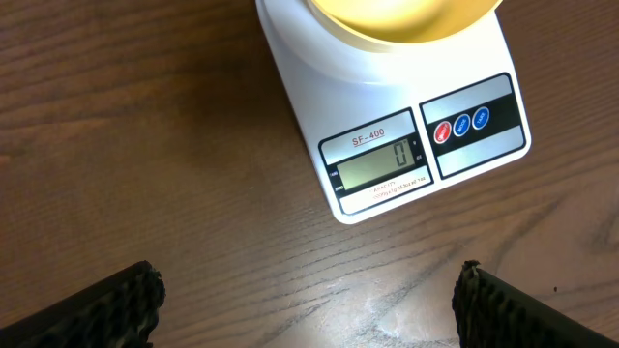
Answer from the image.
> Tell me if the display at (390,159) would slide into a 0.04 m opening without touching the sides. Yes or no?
yes
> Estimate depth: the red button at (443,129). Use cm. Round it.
21 cm
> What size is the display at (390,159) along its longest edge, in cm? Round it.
5 cm
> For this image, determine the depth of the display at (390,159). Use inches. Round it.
8 in
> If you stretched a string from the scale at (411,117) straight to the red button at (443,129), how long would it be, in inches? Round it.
1 in
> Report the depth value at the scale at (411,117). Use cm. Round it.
21 cm
